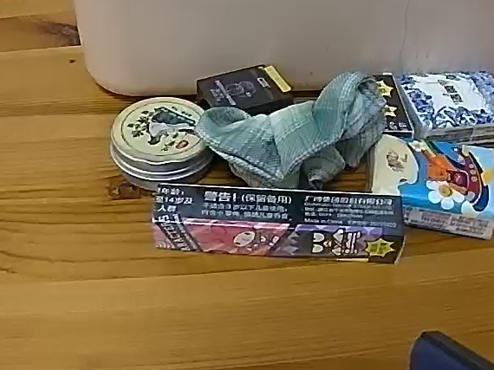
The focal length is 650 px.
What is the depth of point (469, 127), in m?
0.331
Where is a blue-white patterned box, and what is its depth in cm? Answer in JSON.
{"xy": [456, 105], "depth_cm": 33.6}
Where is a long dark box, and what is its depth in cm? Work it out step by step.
Pixel: (278, 226)
Edges: (151, 215), (405, 230)
Size in pixels = √((405 - 151)² + (230 - 215)²) = 254 px
Physical size ≈ 11.1 cm
Distance = focal length · physical size / size in pixels = 650 · 11.1 / 254 = 28.4 cm
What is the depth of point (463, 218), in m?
0.286
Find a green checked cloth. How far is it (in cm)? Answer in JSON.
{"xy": [300, 135], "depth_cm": 27.0}
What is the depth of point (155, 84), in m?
0.357
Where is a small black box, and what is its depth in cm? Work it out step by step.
Pixel: (243, 87)
Edges: (200, 104), (288, 83)
Size in pixels = √((288 - 200)² + (104 - 83)²) = 90 px
Physical size ≈ 4.7 cm
Distance = focal length · physical size / size in pixels = 650 · 4.7 / 90 = 33.9 cm
